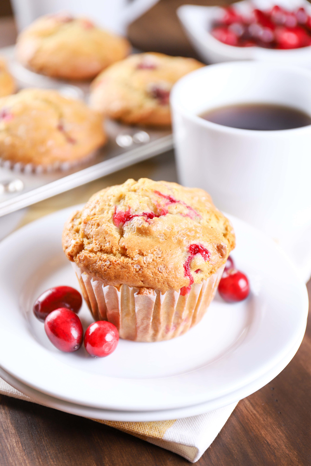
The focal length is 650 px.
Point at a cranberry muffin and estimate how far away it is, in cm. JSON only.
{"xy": [149, 256], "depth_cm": 26.7}
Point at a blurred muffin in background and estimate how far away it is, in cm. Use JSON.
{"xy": [139, 88], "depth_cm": 43.2}
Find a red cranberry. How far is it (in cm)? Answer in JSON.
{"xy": [57, 301], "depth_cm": 28.8}
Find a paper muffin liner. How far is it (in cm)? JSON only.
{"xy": [147, 307], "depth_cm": 27.9}
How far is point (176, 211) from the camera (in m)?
0.282
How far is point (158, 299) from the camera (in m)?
0.275
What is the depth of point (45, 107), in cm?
40.0
